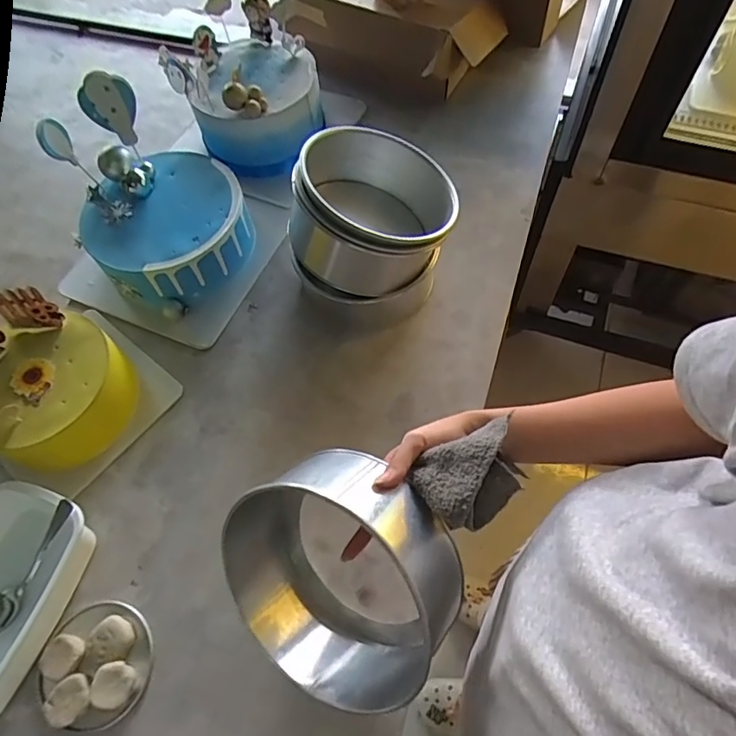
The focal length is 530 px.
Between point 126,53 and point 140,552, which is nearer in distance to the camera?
point 140,552

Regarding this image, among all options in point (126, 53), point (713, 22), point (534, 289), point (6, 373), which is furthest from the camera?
point (126, 53)

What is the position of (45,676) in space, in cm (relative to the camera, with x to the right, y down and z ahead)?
(-32.1, 30.7, 52.3)

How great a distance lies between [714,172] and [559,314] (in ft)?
1.767

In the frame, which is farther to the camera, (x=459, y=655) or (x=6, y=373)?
(x=459, y=655)

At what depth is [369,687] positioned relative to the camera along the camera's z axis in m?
0.464

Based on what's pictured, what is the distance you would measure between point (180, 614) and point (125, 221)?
0.501 meters

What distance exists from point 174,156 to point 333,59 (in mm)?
345

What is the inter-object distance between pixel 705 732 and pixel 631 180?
0.907 m

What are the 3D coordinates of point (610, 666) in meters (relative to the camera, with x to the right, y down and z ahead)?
(0.118, 0.145, 0.256)

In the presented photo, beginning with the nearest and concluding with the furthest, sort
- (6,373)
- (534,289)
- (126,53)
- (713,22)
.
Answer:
(6,373), (713,22), (534,289), (126,53)

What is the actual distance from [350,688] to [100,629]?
0.266 metres

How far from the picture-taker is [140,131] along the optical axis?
6.619 ft

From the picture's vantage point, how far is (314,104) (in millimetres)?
781

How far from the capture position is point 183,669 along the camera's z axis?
532mm

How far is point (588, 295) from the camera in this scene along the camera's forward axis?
135.1cm

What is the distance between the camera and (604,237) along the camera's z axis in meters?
1.027

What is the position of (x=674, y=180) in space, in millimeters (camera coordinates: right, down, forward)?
(512, -314, 880)

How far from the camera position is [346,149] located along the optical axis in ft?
2.169

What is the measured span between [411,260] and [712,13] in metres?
0.549

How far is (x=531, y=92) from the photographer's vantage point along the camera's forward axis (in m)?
0.916

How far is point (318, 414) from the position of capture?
0.635m
